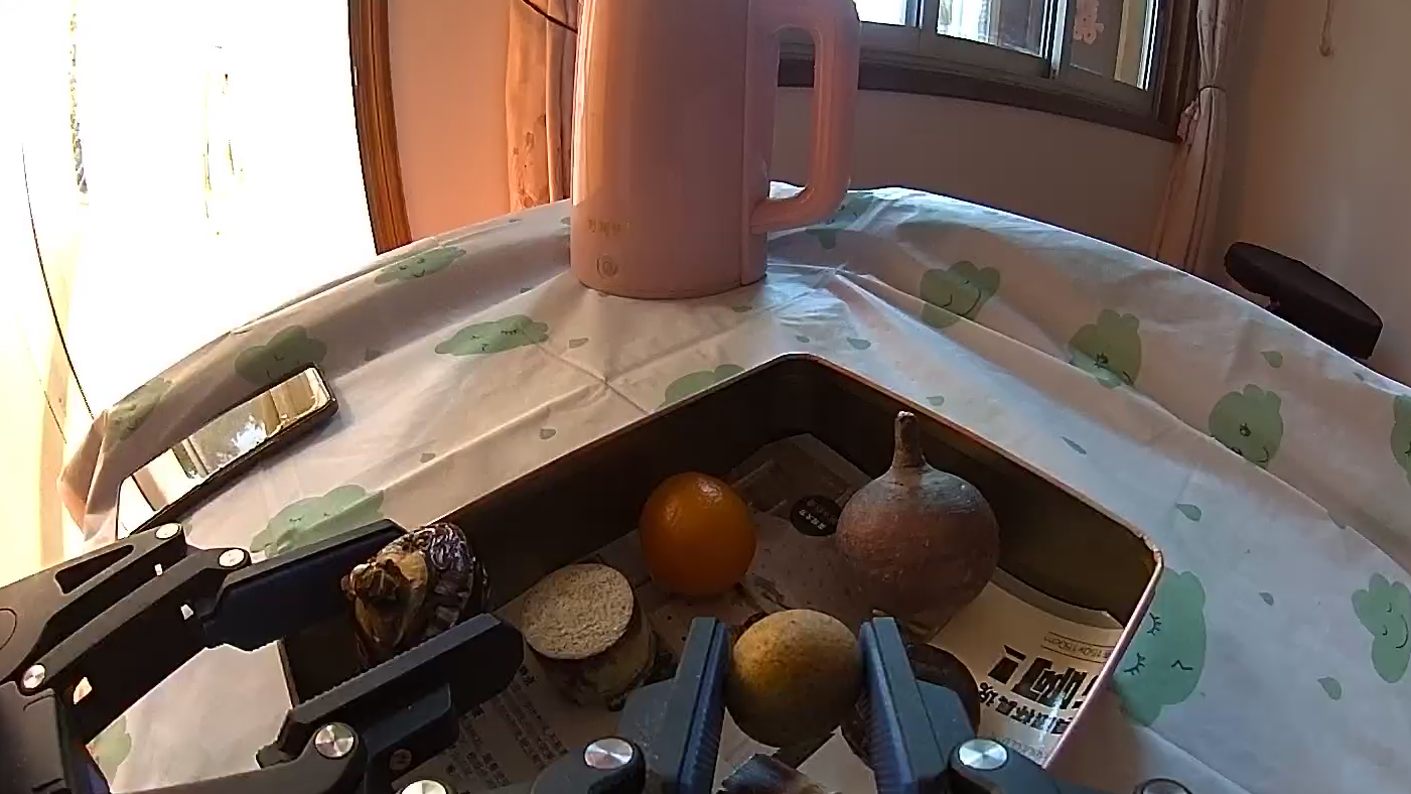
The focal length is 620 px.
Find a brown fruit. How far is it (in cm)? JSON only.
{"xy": [918, 537], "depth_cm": 16.2}
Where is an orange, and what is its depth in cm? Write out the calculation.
Position in the image: (699, 542)
Endpoints: (681, 474), (711, 594)
Apparent span = √((711 − 681)² + (594 − 474)²) = 124 px
Actual span ≈ 3.7 cm
Depth = focal length × actual span / apparent span = 620 × 3.7 / 124 = 18.5 cm
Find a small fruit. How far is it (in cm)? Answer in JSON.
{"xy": [794, 673], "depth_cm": 10.3}
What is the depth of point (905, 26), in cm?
109.5
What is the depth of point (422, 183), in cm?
80.7
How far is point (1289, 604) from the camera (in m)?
0.19
